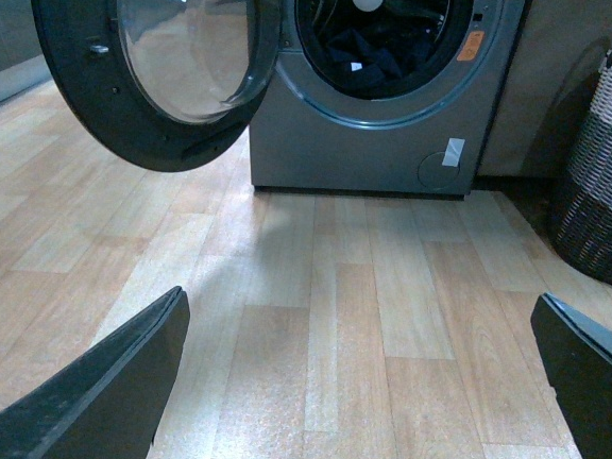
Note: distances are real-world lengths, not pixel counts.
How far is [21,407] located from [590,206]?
108.4 centimetres

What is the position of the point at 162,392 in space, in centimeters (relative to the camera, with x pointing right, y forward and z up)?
(-3.1, 9.1, -3.5)

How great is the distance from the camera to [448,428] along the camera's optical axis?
2.059ft

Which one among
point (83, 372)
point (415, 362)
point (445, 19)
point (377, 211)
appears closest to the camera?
point (83, 372)

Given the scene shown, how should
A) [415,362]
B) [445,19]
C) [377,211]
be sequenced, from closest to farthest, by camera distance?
[415,362] → [445,19] → [377,211]

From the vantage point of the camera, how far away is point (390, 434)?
0.620 m

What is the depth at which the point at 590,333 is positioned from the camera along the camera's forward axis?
0.082 m

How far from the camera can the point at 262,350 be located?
0.742 metres

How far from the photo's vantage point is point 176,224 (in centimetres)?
103.4

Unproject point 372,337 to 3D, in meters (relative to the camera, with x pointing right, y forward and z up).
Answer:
(0.122, 0.777, -0.198)

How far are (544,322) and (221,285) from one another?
814 mm

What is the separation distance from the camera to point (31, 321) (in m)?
0.769

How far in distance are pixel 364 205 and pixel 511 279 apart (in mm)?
399

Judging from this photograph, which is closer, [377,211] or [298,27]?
[298,27]

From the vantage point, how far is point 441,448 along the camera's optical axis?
1.972ft

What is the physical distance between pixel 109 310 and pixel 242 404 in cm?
32.7

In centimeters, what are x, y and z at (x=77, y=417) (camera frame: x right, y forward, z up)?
(-3.4, 6.4, -2.8)

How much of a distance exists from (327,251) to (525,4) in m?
0.684

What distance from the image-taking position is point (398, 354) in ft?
2.448

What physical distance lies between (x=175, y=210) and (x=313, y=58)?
0.500 meters

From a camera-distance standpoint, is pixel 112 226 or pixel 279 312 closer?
pixel 279 312

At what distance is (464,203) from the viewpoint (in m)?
1.160

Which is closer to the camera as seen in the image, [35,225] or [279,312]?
[279,312]
